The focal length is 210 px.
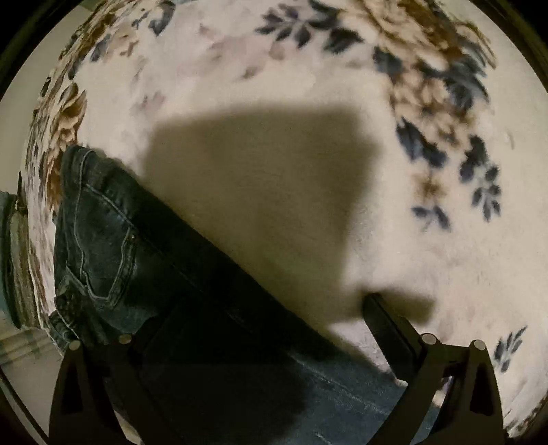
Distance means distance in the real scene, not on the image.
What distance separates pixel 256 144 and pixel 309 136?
0.093 feet

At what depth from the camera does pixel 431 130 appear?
84 mm

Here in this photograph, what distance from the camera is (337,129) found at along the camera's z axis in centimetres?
9.6

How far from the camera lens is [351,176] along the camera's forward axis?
0.097 metres

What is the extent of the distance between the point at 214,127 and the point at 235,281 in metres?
0.088

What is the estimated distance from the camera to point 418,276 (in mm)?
94

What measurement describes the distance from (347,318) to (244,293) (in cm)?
5.8

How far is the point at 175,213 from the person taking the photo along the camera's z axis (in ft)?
0.380

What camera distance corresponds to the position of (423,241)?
0.092 metres

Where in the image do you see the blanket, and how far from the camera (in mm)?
[274, 86], 99 mm

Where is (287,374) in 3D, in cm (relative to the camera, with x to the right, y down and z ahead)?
(0.8, 8.4, 10.3)

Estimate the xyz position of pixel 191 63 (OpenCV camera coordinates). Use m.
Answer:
(-0.059, -0.121, 0.106)

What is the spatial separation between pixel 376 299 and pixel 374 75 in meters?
0.126

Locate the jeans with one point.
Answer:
[103,246]

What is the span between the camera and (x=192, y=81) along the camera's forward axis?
108mm

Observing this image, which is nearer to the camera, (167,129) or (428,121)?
(428,121)

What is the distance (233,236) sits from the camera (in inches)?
4.34

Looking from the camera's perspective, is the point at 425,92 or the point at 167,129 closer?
the point at 425,92
